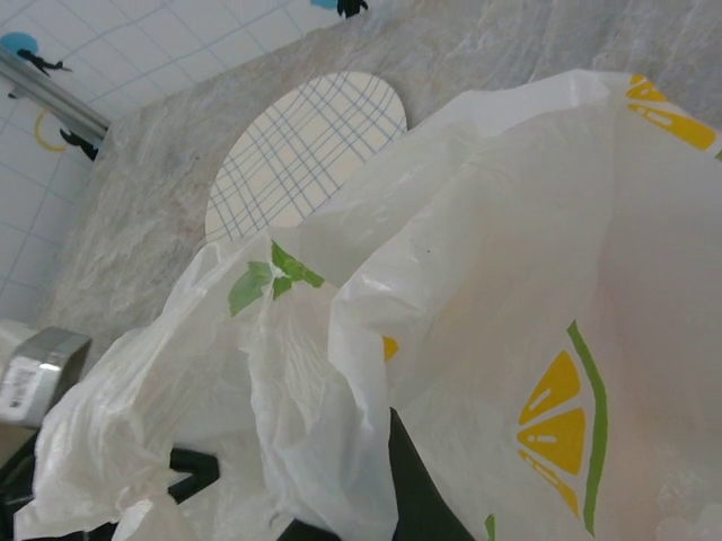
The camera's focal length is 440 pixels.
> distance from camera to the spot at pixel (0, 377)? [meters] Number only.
0.219
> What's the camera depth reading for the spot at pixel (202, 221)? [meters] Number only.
0.528
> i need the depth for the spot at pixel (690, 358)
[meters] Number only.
0.211
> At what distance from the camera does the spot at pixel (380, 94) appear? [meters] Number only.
0.442
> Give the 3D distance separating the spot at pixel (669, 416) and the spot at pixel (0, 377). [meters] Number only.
0.337
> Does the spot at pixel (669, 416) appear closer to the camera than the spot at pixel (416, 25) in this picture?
Yes
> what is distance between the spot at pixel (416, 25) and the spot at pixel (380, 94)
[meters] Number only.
0.102
